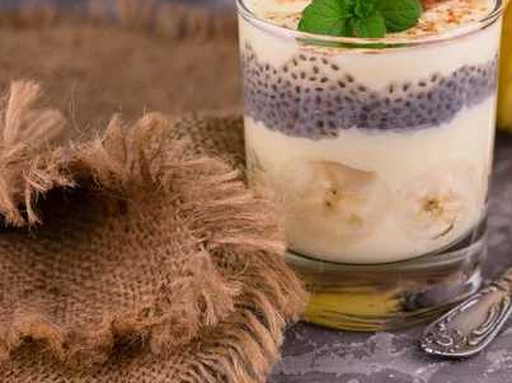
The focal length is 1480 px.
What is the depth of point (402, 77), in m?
0.38
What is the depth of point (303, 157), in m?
0.39
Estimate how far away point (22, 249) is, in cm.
40.9
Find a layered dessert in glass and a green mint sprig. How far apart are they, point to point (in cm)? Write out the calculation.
Layered dessert in glass: at (371, 128), depth ≈ 38.3 cm
Green mint sprig: at (361, 10), depth ≈ 38.4 cm
Offset in the image plane ≈ 3.1 cm
Depth offset = 38.4 - 38.3 = 0.1 cm
Total distance = sqrt(offset in the image plane^2 + depth offset^2) = sqrt(3.1^2 + 0.1^2) = 3.1 cm
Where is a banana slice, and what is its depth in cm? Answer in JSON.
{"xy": [333, 201], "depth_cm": 39.2}
